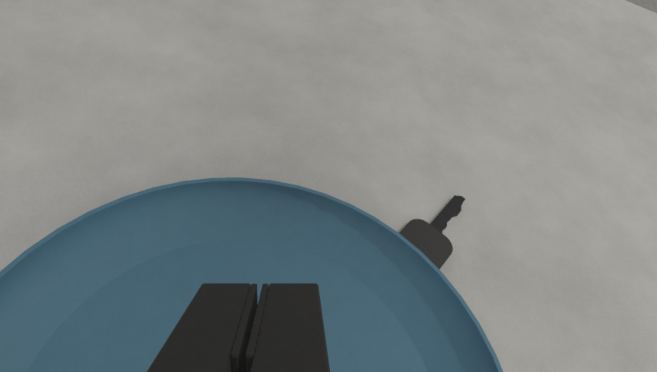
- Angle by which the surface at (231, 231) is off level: 21 degrees
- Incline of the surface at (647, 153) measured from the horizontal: 0 degrees
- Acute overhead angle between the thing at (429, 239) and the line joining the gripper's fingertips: 50 degrees
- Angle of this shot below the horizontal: 49 degrees
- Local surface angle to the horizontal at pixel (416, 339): 20 degrees
